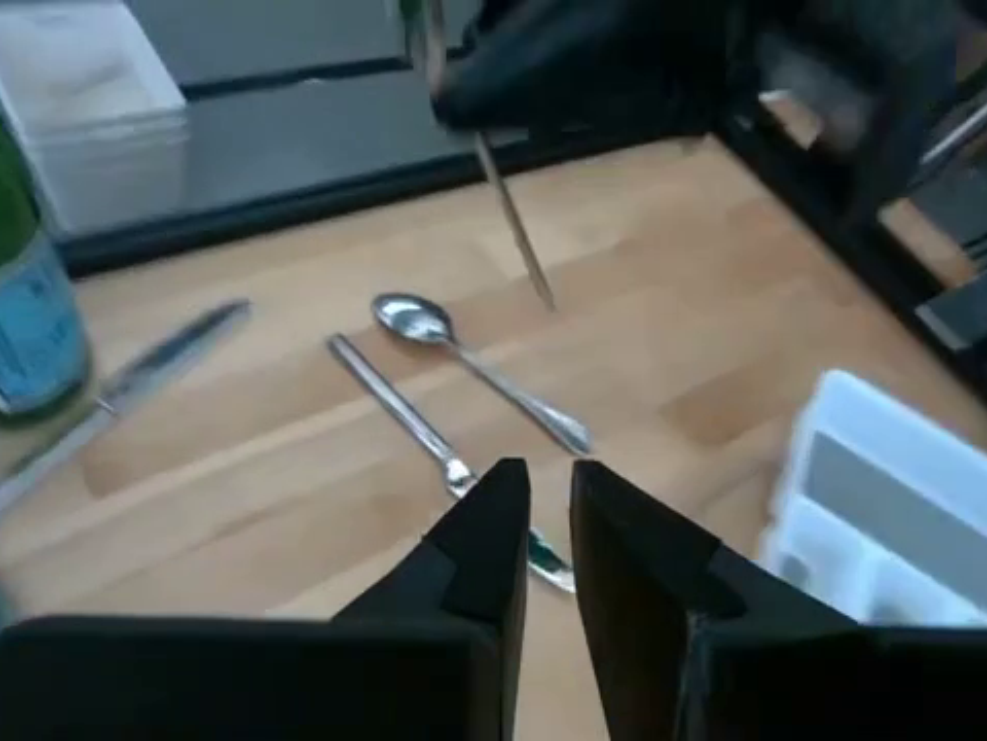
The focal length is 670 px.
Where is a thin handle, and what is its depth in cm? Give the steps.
Location: (395, 404)
Edge pixels: (330, 337), (450, 459)
Size in the image = sqrt((450 - 330)^2 + (459 - 337)^2) = 171 px
Actual size ≈ 11.3 cm
Depth = focal length * actual size / size in the image = 670 * 11.3 / 171 = 44.3 cm
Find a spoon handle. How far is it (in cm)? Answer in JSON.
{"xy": [570, 433], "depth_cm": 45.0}
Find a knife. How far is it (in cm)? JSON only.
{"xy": [159, 367], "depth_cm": 39.8}
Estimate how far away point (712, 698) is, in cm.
5.6
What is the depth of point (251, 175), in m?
1.719
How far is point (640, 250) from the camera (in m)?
0.579
